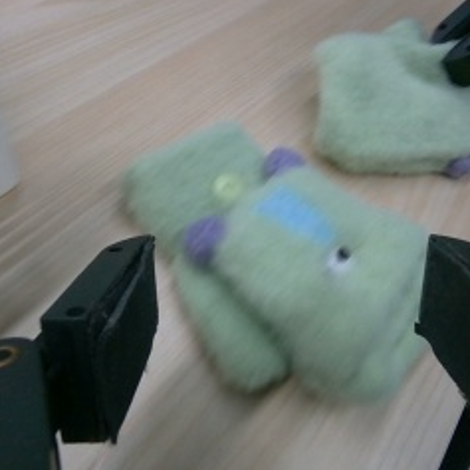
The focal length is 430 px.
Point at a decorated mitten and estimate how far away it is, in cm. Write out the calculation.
Pixel: (405, 123)
Edges: (421, 171), (429, 42)
Apparent size = √((429 − 421)² + (171 − 42)²) = 129 px
Actual size ≈ 6.1 cm
Depth = focal length × actual size ÷ apparent size = 430 × 6.1 ÷ 129 = 20.3 cm
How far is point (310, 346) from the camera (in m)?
0.120
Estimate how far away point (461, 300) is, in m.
0.082
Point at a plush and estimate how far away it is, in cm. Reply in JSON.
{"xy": [298, 260], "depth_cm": 13.0}
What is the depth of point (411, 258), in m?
0.145
